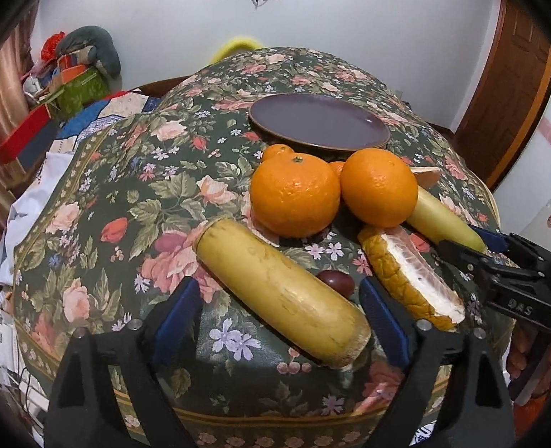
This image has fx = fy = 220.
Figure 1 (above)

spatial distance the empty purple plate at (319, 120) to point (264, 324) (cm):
26.7
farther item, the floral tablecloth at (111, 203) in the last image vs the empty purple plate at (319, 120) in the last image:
empty purple plate
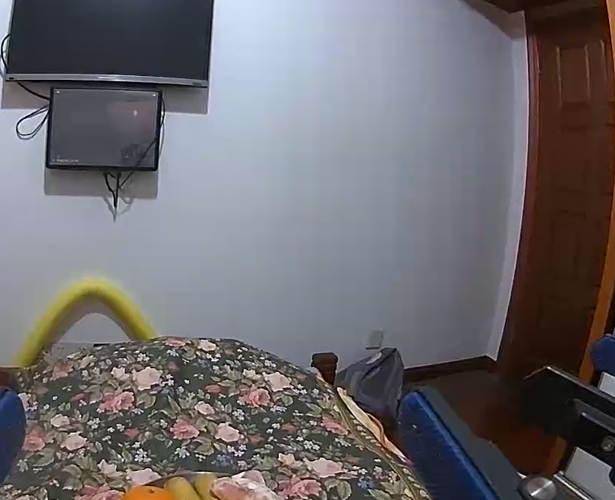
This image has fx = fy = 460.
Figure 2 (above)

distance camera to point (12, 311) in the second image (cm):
139.7
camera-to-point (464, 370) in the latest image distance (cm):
244.3
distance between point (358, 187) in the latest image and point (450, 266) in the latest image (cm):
69.5
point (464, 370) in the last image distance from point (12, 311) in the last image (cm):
229.2
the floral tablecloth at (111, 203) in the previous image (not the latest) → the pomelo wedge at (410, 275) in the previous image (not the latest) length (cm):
24.5
